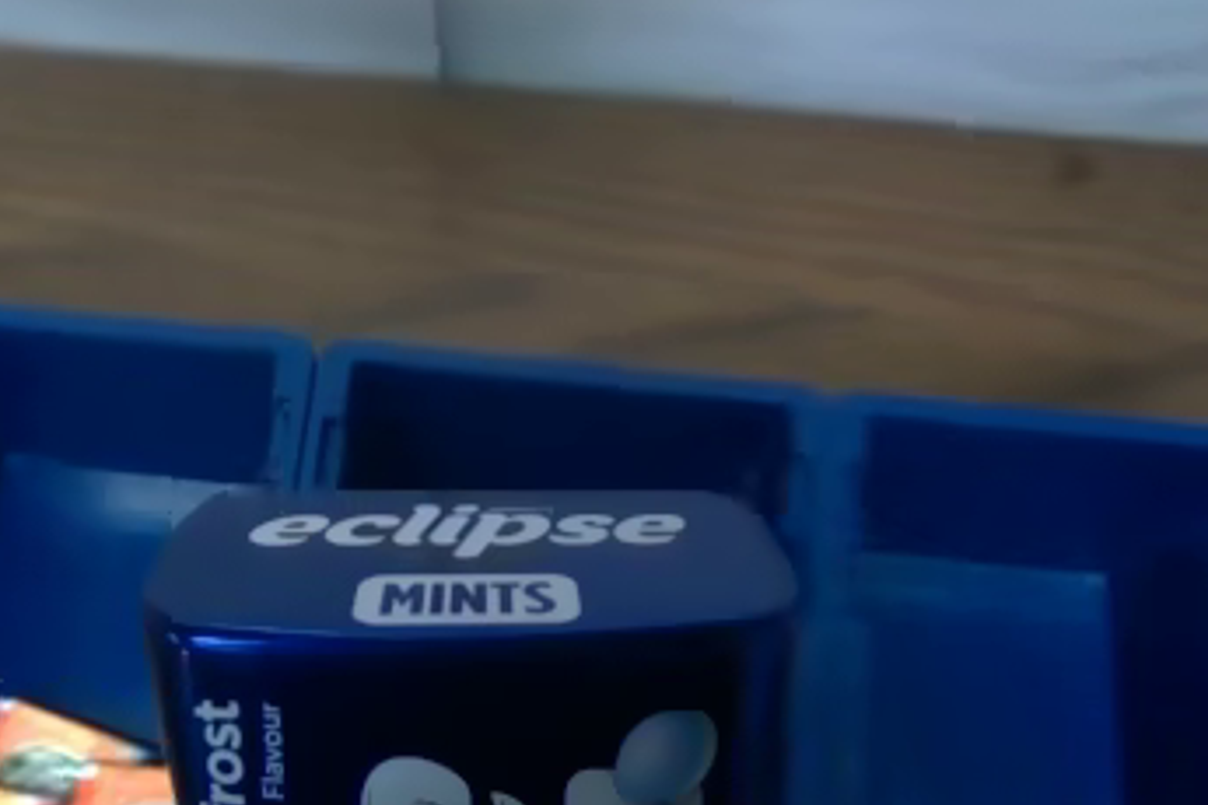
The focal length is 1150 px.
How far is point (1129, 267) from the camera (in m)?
0.334
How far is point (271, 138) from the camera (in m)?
0.352
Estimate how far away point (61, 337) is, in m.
0.261
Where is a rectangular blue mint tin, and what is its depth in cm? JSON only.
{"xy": [463, 677], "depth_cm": 6.1}
